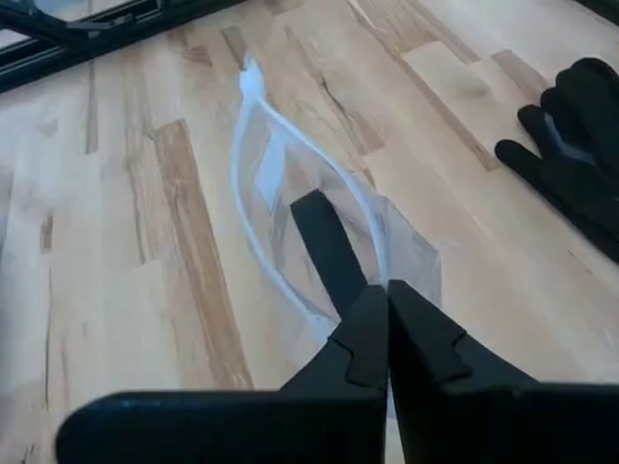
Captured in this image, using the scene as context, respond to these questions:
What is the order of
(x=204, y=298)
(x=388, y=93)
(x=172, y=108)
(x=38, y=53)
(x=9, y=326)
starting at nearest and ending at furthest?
1. (x=204, y=298)
2. (x=9, y=326)
3. (x=388, y=93)
4. (x=172, y=108)
5. (x=38, y=53)

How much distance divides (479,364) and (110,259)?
0.336 meters

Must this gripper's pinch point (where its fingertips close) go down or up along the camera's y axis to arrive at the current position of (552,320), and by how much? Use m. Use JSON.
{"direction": "down", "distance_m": 0.033}

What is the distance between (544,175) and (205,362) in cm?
25.8

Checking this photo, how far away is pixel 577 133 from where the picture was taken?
285mm

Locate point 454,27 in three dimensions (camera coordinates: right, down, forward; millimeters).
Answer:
(148, -208, 415)

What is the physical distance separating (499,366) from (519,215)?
24.7cm

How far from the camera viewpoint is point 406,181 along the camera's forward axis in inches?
12.50

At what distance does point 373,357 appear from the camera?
0.215ft

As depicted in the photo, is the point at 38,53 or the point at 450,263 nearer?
the point at 450,263

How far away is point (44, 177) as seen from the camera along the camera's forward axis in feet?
1.405

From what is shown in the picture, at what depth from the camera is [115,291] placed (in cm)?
32.5

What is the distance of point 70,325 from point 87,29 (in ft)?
1.286

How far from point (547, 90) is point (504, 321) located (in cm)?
19.6

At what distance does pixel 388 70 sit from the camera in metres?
0.399

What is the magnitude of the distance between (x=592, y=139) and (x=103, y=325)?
36.8cm

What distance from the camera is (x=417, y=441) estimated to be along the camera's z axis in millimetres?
73

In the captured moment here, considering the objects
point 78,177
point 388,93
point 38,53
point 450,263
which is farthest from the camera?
point 38,53

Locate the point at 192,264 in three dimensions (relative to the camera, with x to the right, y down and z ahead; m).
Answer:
(-0.086, 0.024, 0.321)

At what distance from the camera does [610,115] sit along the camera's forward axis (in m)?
0.274

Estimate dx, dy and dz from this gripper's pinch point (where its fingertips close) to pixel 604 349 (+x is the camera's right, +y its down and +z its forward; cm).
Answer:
(14.3, 4.6, 10.9)

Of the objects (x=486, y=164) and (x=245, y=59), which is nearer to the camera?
(x=486, y=164)

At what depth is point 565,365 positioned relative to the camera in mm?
218

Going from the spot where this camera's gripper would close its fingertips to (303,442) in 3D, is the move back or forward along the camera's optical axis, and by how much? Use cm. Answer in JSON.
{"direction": "back", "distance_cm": 7.3}

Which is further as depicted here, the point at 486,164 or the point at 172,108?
the point at 172,108

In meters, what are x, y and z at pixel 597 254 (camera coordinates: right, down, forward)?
(0.181, 0.014, 0.248)

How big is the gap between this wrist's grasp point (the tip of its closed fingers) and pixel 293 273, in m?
0.189
